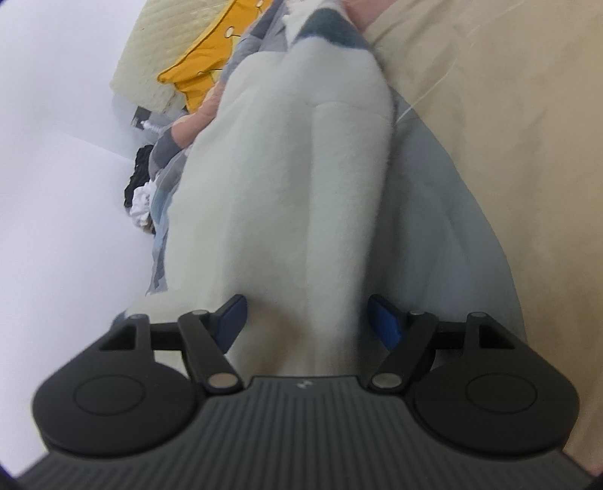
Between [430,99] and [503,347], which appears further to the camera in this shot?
[430,99]

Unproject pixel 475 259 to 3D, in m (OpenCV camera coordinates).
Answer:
(0.083, 0.013, 0.120)

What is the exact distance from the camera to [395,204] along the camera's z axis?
163 mm

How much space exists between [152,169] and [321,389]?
1.089 meters

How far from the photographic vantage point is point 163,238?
78.1 centimetres

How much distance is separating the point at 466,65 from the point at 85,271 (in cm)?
150.4

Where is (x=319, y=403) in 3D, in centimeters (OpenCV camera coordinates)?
(0.2, 3.4, 4.9)

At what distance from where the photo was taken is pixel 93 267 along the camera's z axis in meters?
1.068

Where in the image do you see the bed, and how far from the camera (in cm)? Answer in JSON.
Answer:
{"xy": [508, 113], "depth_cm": 11.9}

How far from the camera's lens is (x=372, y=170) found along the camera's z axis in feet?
0.452

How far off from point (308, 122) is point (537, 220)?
0.141 metres

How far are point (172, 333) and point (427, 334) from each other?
8.3 cm

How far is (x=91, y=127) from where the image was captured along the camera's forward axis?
1229 millimetres

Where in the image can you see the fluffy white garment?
(301, 181)

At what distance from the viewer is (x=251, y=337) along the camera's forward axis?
0.130 metres

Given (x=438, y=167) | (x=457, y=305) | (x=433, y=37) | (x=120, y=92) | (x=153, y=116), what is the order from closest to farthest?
(x=457, y=305) < (x=438, y=167) < (x=433, y=37) < (x=120, y=92) < (x=153, y=116)

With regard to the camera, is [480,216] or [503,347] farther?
[480,216]

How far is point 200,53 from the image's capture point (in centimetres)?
85.8

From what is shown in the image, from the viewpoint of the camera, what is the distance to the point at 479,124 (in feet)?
0.440
